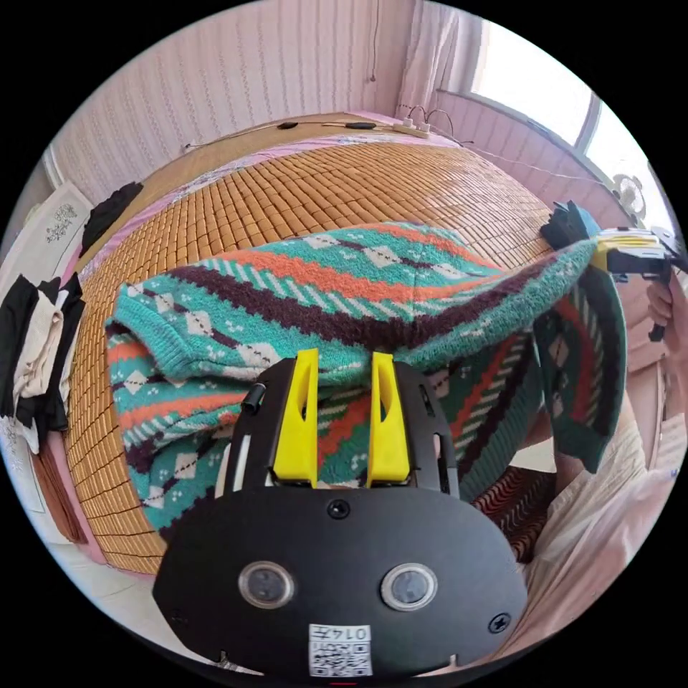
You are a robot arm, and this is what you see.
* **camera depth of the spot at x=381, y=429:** 76 mm
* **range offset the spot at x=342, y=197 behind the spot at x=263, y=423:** 276 mm
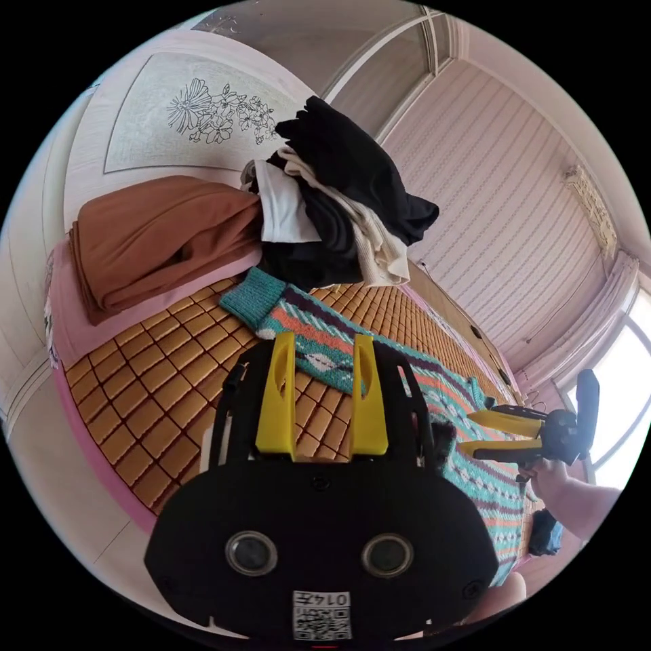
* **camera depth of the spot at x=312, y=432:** 215 mm
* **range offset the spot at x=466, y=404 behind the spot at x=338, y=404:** 180 mm
